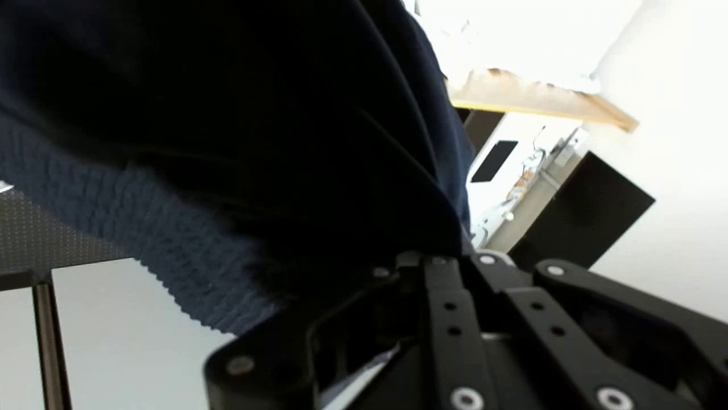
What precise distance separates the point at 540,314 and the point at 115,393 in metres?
1.977

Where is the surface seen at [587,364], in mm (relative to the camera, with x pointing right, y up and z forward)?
(40, -29, 76)

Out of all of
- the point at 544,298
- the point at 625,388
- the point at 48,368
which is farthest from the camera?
the point at 48,368

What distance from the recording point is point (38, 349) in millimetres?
1602

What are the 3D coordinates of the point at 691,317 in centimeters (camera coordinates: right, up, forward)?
(7.8, -2.7, 10.0)

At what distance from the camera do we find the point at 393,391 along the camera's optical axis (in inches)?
3.19

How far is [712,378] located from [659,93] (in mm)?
2293

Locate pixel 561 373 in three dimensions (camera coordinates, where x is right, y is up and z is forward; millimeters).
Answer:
(36, -31, 77)

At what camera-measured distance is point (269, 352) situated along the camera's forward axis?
3.50 inches

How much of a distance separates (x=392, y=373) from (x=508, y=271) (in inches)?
2.20

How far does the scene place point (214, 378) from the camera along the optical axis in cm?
8.1

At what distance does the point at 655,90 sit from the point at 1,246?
109.07 inches

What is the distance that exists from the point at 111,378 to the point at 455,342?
1.983m

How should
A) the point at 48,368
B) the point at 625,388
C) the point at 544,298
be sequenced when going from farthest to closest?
the point at 48,368
the point at 544,298
the point at 625,388

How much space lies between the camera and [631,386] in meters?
0.071

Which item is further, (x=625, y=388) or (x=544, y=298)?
(x=544, y=298)

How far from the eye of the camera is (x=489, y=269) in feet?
0.412

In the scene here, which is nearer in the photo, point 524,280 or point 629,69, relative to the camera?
point 524,280

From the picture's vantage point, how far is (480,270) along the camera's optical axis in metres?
0.125

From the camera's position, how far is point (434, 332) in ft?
0.289

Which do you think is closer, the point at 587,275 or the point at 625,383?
the point at 625,383

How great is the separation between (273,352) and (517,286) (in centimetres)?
6.8

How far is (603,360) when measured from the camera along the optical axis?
77mm
